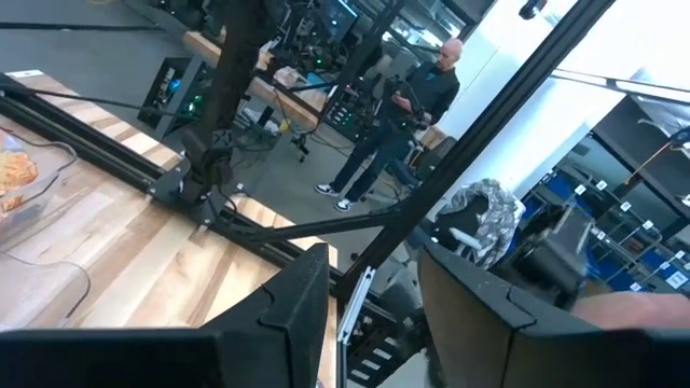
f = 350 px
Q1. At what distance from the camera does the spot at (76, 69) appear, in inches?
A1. Around 93.1 in.

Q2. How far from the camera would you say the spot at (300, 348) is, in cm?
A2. Around 6.5 cm.

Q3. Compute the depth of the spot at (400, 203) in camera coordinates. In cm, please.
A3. Around 68.3 cm.

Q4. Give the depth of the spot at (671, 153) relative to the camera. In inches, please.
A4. Around 177.5 in.

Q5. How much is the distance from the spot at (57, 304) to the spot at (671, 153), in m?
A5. Around 6.174 m.

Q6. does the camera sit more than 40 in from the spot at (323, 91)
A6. Yes.

